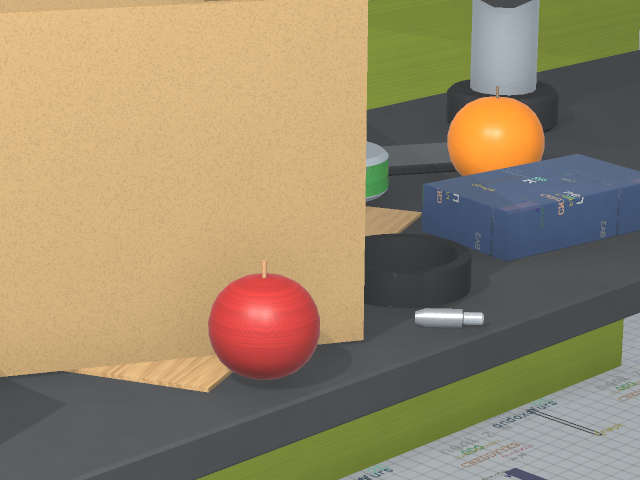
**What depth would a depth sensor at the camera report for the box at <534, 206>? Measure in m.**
1.40 m

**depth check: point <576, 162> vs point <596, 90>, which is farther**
point <596, 90>

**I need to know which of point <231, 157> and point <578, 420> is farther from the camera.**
point <578, 420>

